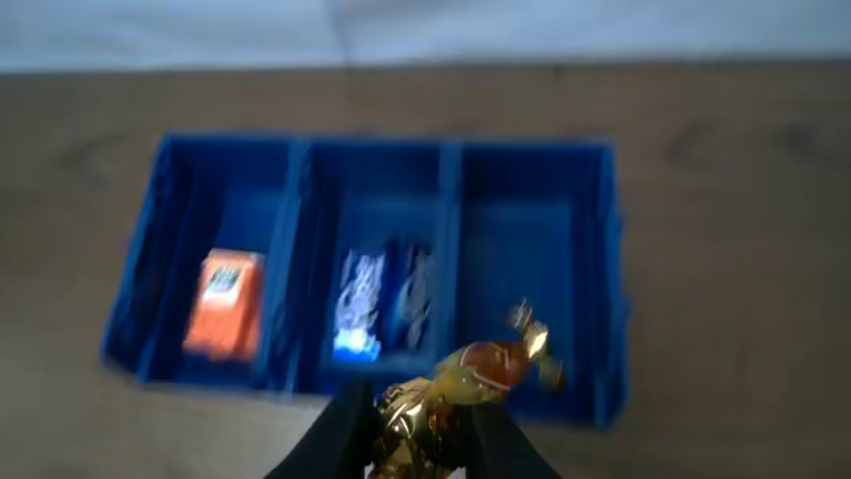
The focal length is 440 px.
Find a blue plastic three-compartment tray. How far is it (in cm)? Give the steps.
Pixel: (290, 198)
Endpoints: (133, 239), (620, 286)
Apparent span = sqrt((620 - 133)^2 + (286 - 239)^2) = 489 px
Physical span ≈ 29.2 cm
Depth = focal length * physical span / apparent span = 440 * 29.2 / 489 = 26.3 cm
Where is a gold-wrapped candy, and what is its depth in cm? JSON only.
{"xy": [432, 439], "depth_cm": 7.6}
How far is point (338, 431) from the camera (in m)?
0.07
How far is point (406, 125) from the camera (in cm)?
38.1
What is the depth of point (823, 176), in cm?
33.6
